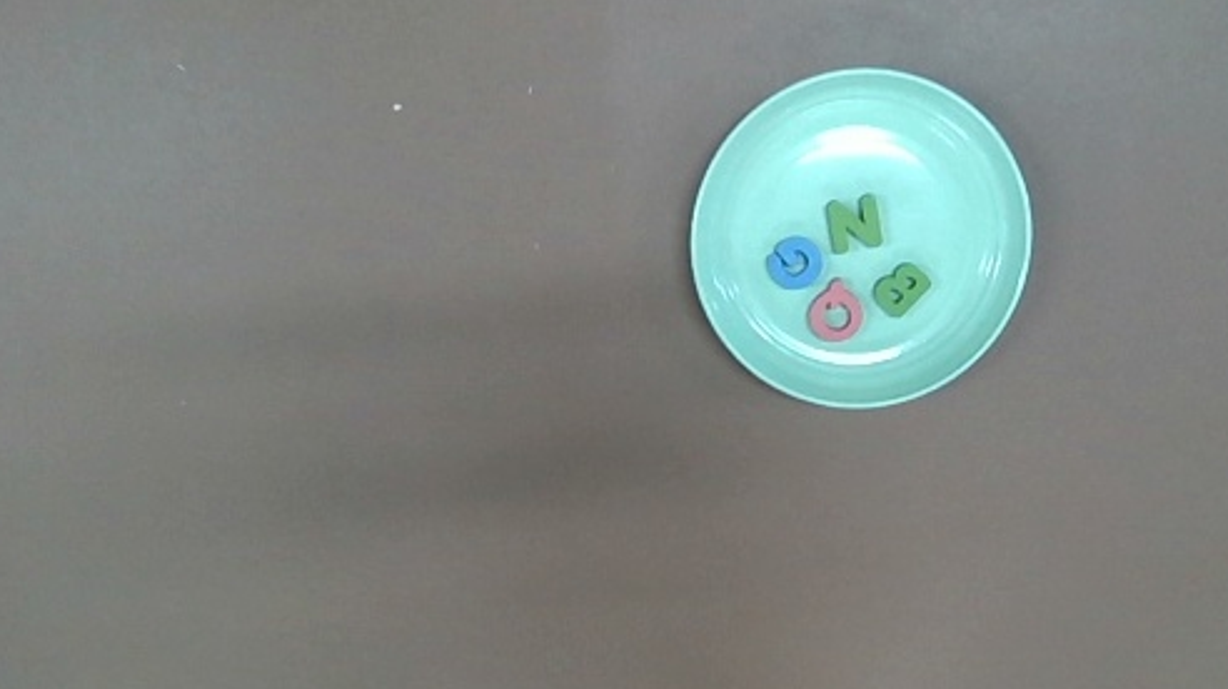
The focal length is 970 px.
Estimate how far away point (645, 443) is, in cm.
62.8
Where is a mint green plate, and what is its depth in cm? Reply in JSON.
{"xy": [864, 223], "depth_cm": 58.3}
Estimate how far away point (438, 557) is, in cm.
65.4
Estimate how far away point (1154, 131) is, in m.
0.56
